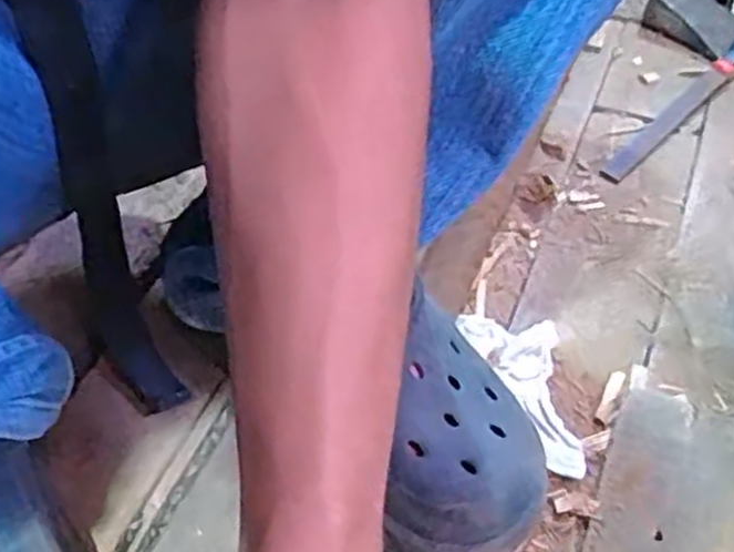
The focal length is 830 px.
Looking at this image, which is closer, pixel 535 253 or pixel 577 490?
pixel 577 490

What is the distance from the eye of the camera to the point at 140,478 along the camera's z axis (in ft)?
1.437

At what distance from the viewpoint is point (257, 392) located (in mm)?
259

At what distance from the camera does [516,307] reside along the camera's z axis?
0.674m

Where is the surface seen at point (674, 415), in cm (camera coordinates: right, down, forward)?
(22.1, 10.0, 57.8)

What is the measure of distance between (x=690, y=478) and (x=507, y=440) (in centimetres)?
22.0

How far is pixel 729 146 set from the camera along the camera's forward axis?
0.800 m

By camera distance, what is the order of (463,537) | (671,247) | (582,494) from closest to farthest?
(463,537) < (582,494) < (671,247)

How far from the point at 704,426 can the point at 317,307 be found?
42.0 cm

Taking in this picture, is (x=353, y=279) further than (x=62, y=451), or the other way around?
(x=62, y=451)

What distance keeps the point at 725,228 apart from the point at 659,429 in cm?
22.7

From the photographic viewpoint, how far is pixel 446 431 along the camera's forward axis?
0.396m

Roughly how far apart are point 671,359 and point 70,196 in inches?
17.47

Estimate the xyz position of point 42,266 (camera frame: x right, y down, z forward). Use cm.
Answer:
(-21.1, -0.3, 56.3)

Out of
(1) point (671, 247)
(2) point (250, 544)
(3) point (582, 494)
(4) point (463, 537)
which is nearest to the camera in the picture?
(2) point (250, 544)

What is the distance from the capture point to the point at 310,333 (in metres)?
0.257

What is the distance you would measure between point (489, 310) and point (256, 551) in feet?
1.478

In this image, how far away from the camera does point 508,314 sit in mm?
671

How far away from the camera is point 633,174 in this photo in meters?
0.774

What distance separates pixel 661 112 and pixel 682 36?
0.137 meters

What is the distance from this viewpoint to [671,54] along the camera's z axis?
2.987ft

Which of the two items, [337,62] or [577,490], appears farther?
[577,490]

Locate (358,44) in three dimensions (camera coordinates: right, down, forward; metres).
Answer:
(-0.002, -0.067, 0.262)
